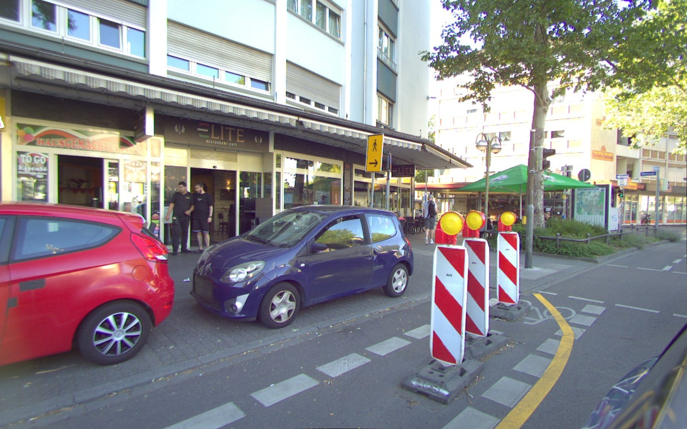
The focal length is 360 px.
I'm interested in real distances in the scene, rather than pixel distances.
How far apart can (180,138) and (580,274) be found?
10116 mm

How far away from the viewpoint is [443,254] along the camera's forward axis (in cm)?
1052

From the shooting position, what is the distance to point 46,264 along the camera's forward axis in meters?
2.98

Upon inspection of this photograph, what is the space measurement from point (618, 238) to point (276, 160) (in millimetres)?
13143

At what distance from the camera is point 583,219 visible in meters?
12.8

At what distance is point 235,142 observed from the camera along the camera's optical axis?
33.0 ft

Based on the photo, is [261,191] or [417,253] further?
[261,191]

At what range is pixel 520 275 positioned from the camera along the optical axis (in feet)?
25.6

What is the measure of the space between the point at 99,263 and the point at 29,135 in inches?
237

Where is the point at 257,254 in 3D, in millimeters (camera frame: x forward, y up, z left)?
(4398, -522, 1008)

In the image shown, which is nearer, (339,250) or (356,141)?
(339,250)

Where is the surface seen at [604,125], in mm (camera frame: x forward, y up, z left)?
(24982, 5764, -18652)

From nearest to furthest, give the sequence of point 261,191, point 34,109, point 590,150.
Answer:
point 34,109, point 261,191, point 590,150

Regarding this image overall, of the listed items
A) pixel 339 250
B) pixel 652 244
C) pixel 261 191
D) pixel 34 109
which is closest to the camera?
pixel 339 250

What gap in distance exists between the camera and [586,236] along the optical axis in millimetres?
10799

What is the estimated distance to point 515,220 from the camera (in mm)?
13298

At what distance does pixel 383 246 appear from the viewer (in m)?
5.62

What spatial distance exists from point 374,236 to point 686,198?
46.4m

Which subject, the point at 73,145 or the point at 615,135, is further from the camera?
the point at 615,135

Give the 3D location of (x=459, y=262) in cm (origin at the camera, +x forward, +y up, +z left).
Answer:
(935, -132, -318)

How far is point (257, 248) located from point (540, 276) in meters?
6.38

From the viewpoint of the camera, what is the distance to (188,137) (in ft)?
30.4

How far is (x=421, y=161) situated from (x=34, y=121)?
614 inches
